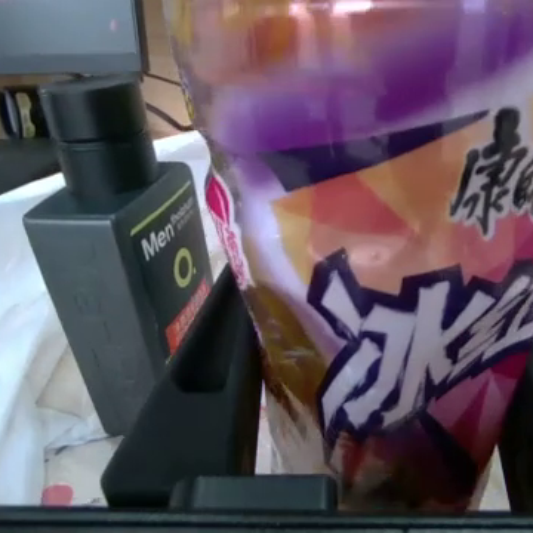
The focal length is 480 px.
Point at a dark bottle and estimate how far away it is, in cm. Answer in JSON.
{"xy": [114, 230], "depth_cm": 14.9}
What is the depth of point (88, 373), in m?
0.172
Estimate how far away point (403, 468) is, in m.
0.080
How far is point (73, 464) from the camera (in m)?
0.174
